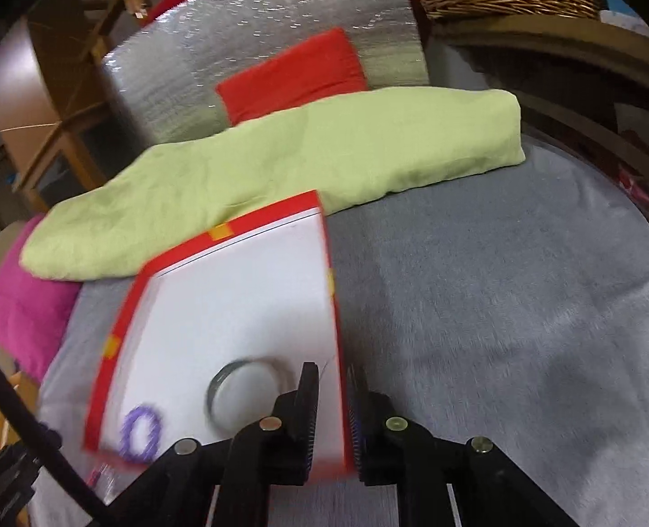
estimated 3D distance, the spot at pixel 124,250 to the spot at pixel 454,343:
16.1 inches
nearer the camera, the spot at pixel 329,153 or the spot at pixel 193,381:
The spot at pixel 193,381
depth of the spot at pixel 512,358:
5.6 inches
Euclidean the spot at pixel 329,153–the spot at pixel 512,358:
11.0 inches
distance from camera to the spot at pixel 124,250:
12.7 inches
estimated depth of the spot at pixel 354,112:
12.8 inches
